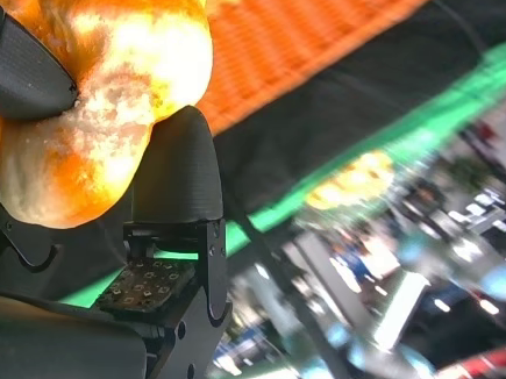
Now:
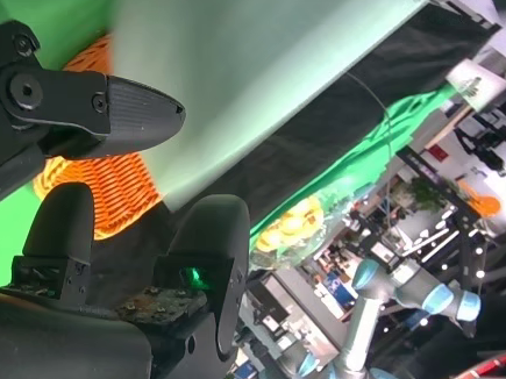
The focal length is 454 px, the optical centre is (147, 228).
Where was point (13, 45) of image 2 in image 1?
moved
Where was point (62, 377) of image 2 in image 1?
on the gripper
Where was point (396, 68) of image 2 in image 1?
out of view
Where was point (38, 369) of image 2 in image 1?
on the gripper
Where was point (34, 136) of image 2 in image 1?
on the gripper
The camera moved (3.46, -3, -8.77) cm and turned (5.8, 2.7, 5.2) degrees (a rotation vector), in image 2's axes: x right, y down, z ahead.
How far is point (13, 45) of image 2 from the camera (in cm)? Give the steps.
Same point in image 1: it moved, so can't triangulate
Depth ≈ 8.1 cm
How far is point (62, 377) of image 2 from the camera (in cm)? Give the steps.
Same point in image 1: it moves with the camera, so can't triangulate
Depth ≈ 6.7 cm
